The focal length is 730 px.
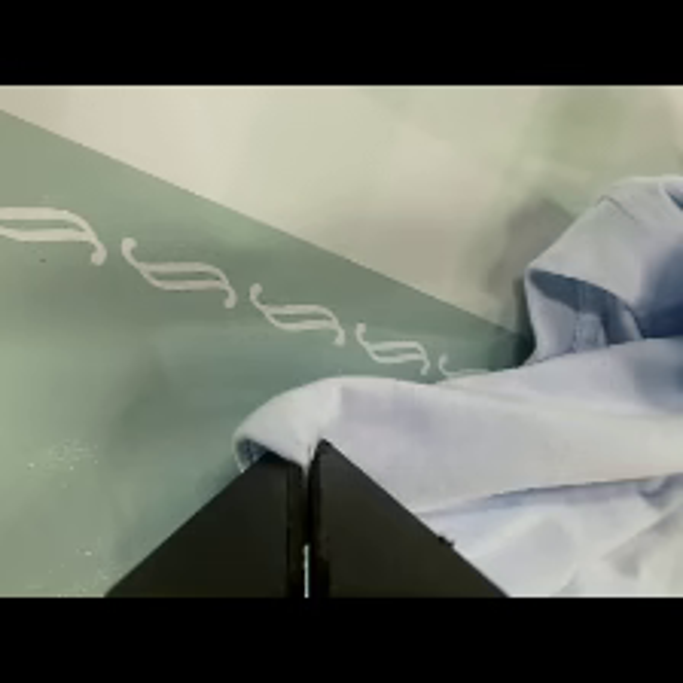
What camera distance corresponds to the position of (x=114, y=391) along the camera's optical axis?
0.175m

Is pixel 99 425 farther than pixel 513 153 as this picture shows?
No

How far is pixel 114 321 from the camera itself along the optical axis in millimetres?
169

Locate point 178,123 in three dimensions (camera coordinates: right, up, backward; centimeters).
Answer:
(-3.1, 5.1, -16.2)

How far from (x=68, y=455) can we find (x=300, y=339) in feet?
0.214

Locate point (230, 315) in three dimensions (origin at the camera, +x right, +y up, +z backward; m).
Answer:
(-0.022, 0.009, -0.184)

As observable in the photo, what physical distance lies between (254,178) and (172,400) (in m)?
0.058

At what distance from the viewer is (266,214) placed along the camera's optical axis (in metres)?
0.180

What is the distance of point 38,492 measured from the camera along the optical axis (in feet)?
0.569

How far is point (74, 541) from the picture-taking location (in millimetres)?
182

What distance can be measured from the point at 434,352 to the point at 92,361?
10.2cm

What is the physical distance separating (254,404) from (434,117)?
0.090m

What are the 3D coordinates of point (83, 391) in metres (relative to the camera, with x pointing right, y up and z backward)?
(-0.055, -0.009, -0.171)

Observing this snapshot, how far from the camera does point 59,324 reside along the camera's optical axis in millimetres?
163

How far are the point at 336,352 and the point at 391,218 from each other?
4.0cm

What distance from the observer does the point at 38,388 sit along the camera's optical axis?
165mm

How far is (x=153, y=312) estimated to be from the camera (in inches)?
6.83

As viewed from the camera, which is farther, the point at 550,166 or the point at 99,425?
the point at 550,166

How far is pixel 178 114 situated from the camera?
16.1 centimetres

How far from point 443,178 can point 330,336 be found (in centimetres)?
5.4

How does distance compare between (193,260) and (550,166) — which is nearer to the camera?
(193,260)
